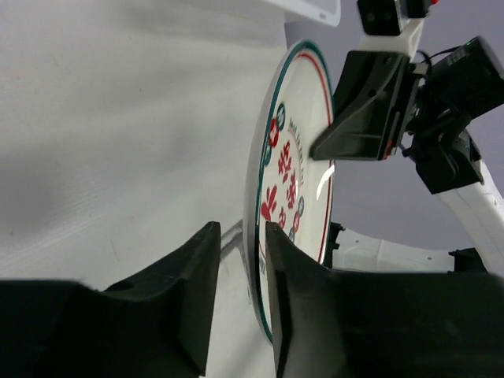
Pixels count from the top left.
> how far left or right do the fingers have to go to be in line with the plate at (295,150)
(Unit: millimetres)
38 mm right
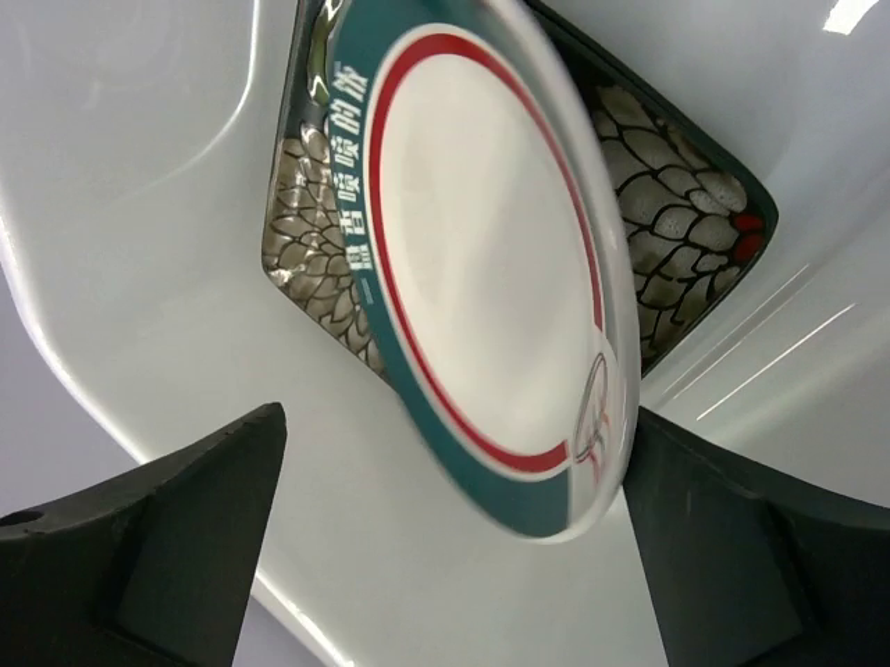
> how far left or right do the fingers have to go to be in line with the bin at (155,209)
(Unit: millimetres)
135 mm left
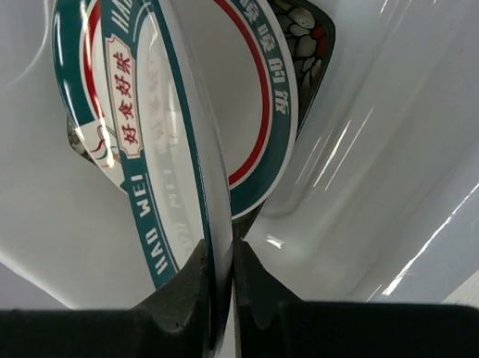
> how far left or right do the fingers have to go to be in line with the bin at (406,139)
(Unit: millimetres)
119 mm right
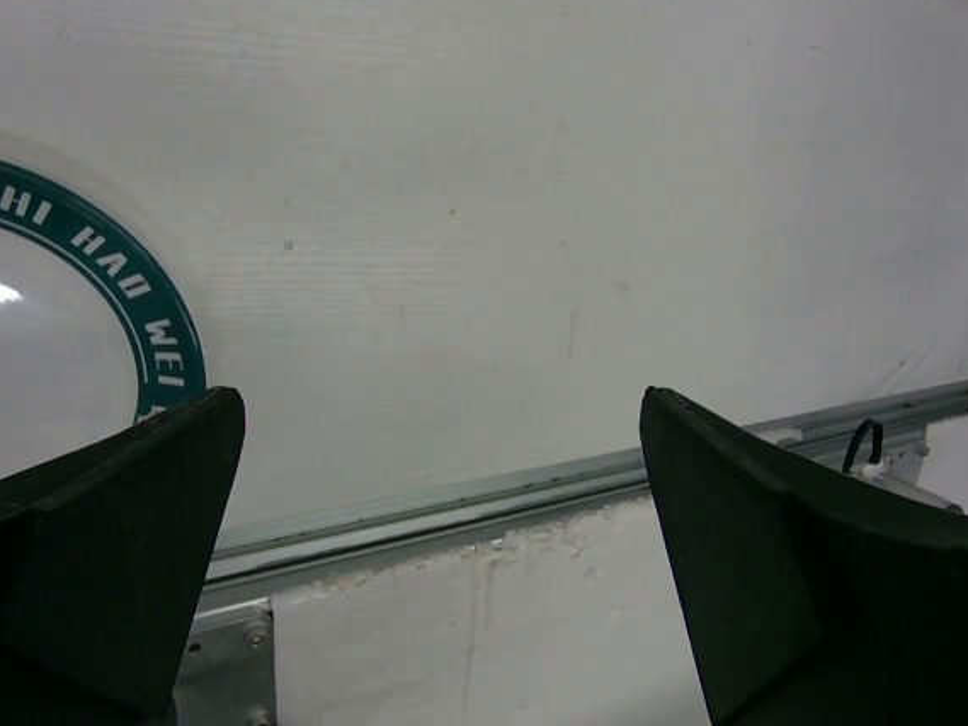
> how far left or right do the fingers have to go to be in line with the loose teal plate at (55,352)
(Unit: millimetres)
164 mm left
